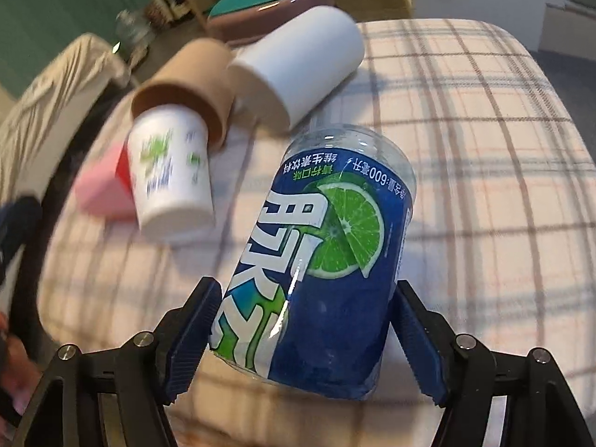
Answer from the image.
Operator: What's the range from the camera to the lime label located at <324, 267>?
A: 0.041 meters
B: 0.090 meters
Robot: B: 0.090 meters
Operator: Width of the lime label located at <324, 267> please.
A: 0.017 meters
B: 0.031 meters
C: 0.056 meters
D: 0.102 meters
Robot: C: 0.056 meters
